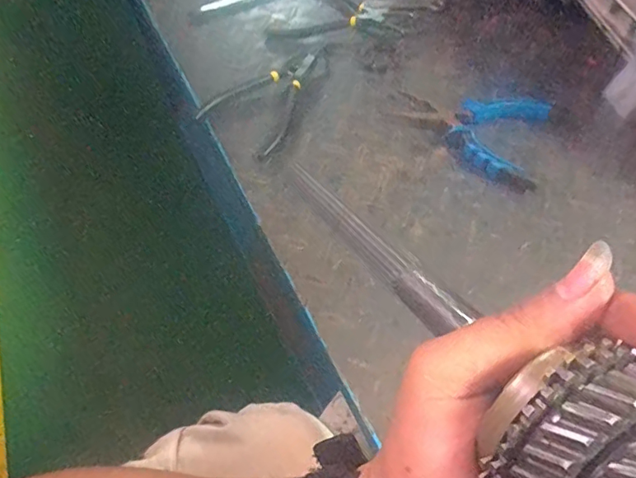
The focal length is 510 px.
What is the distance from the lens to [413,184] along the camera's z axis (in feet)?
1.465

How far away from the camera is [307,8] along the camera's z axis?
1.910 feet

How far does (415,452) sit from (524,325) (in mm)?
55

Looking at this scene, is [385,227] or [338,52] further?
[338,52]

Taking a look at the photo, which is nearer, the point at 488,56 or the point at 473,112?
the point at 473,112

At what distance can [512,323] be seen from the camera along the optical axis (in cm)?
16.8

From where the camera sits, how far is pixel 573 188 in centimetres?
42.7

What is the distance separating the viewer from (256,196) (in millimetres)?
449

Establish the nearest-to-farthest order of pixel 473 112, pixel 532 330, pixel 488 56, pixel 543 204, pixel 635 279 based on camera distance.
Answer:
pixel 532 330 < pixel 635 279 < pixel 543 204 < pixel 473 112 < pixel 488 56

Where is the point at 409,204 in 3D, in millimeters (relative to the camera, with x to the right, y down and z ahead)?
(79, -29, 437)

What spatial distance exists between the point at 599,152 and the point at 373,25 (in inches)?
10.22

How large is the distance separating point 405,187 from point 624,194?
18.0cm

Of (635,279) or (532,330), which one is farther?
(635,279)

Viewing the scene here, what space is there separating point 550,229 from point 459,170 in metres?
0.089

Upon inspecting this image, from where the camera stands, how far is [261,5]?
592mm

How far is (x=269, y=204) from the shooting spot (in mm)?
444

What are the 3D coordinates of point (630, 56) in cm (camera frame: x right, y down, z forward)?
(26.7, -15.6, 43.3)

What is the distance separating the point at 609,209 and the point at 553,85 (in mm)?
150

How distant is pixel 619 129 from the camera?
0.452 meters

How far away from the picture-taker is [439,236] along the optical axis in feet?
1.378

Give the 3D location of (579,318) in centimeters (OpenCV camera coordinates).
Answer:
(8.2, 2.5, 15.9)

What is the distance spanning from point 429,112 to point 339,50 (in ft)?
0.438

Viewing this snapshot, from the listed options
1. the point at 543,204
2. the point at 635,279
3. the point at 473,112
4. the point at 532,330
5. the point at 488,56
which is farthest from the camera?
the point at 488,56
